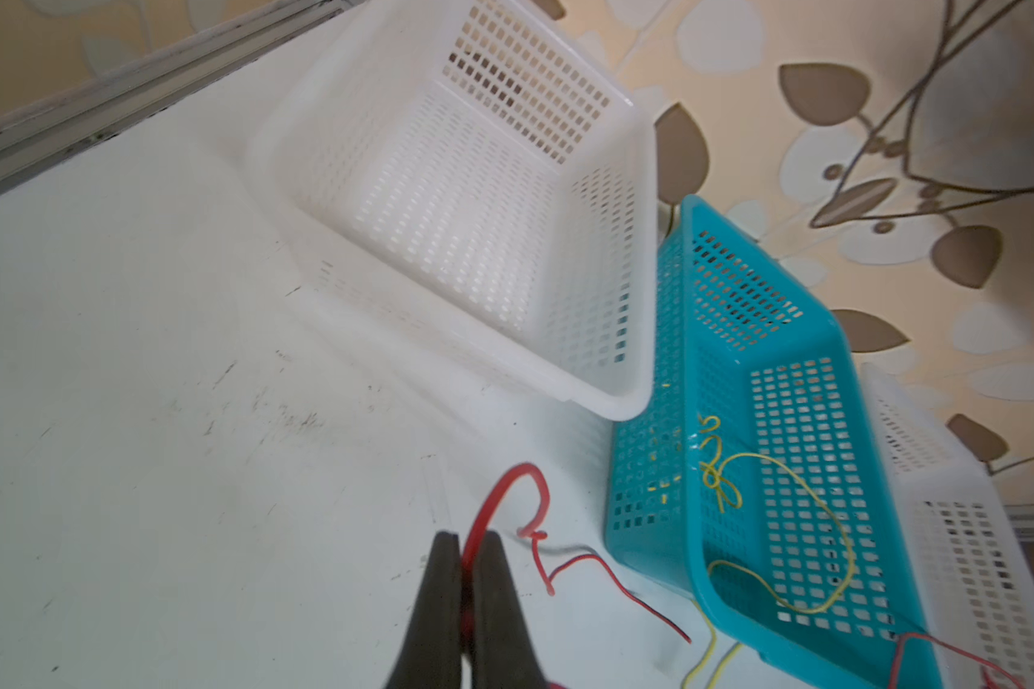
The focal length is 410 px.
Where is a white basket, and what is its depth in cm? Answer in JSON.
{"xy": [450, 163], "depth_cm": 40.2}
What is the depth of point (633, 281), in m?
0.307
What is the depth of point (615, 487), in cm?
32.9
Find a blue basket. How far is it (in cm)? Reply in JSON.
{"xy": [753, 362], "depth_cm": 50.2}
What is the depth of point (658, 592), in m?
0.330
